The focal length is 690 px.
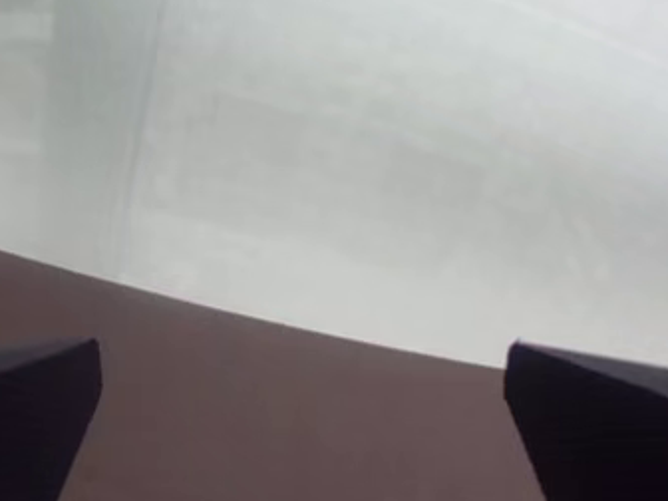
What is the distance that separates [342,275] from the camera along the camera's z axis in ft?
1.912

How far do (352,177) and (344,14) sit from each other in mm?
131

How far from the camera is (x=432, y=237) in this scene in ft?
1.836

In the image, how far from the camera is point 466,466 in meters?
0.402

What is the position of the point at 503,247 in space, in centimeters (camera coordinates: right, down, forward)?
(14.3, -0.1, 56.7)

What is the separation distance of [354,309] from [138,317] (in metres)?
0.239

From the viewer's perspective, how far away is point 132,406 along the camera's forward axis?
0.363 metres

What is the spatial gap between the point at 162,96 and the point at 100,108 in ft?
0.164

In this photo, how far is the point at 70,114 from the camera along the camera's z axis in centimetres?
48.5

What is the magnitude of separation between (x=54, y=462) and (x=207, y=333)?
334 millimetres

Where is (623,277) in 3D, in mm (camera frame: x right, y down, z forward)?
(266, 29, 593)

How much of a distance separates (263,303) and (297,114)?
18.7 cm

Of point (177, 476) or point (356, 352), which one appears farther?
point (356, 352)

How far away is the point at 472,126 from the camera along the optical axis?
0.499 m

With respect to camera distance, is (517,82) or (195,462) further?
(517,82)

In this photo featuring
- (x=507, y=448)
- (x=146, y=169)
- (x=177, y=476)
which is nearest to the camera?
(x=177, y=476)

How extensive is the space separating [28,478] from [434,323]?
1.815 ft

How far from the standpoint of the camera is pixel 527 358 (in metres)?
0.103

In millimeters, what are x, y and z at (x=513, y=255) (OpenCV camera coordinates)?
(153, 6, 573)

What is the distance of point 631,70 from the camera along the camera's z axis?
47.0 centimetres

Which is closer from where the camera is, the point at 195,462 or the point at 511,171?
the point at 195,462

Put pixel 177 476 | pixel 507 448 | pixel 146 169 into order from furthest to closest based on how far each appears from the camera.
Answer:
pixel 146 169
pixel 507 448
pixel 177 476

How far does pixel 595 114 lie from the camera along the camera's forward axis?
0.492m
